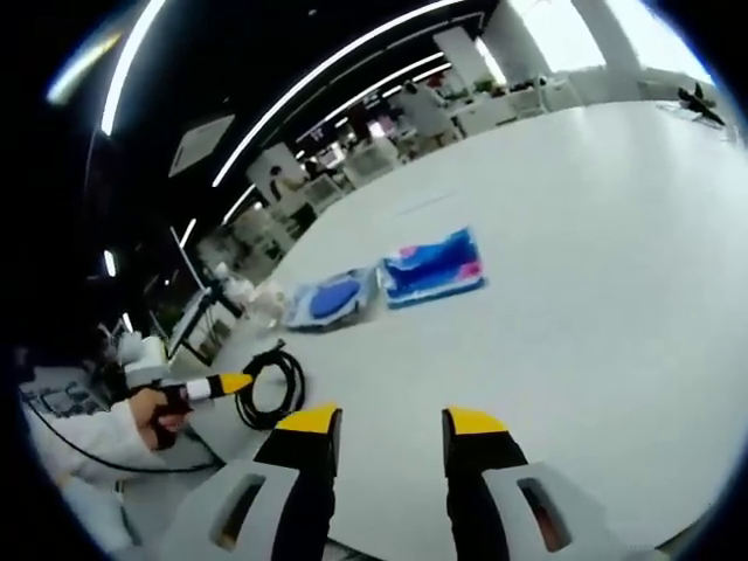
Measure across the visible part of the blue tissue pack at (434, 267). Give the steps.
Actual size ≈ 12.8 cm
Endpoints: (382, 282), (478, 256)
Apparent size = √((478 - 382)² + (282 - 256)²) = 99 px
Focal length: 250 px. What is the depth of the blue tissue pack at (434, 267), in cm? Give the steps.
Depth = focal length × actual size / apparent size = 250 × 12.8 / 99 = 32.3 cm
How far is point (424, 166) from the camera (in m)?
0.805
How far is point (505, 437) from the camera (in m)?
0.074
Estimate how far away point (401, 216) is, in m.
0.535
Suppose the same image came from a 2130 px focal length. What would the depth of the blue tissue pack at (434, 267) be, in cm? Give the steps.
Depth = focal length × actual size / apparent size = 2130 × 12.8 / 99 = 275.4 cm
